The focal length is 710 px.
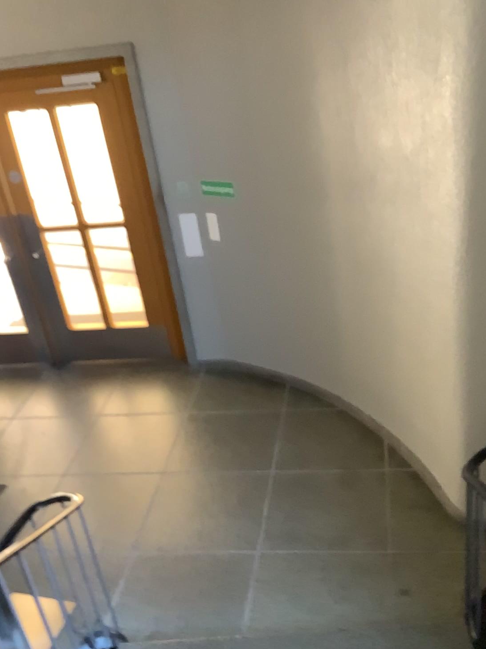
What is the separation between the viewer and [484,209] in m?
3.07

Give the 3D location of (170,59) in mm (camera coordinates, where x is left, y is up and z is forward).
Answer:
(490, 1793, 4909)

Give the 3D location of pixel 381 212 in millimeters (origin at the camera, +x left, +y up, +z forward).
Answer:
(-761, 614, 3934)

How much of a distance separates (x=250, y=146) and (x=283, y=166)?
0.31m

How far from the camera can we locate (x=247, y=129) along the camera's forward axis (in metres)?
4.66

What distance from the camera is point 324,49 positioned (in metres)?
3.87

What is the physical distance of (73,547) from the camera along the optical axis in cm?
409

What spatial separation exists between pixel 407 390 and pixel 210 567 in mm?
1526

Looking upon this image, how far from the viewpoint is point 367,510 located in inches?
163

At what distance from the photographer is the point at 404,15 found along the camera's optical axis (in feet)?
10.5

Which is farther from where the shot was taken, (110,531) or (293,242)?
(293,242)

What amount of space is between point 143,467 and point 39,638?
2.22 m

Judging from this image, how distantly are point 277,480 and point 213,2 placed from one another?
2.96 metres

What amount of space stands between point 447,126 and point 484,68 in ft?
1.08

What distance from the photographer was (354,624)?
3.32 meters

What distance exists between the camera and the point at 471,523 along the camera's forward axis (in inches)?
107

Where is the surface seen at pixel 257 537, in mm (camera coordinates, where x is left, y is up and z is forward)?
(-82, -1222, 4073)

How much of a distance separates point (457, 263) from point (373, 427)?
1818 millimetres

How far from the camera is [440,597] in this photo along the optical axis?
3.44 m
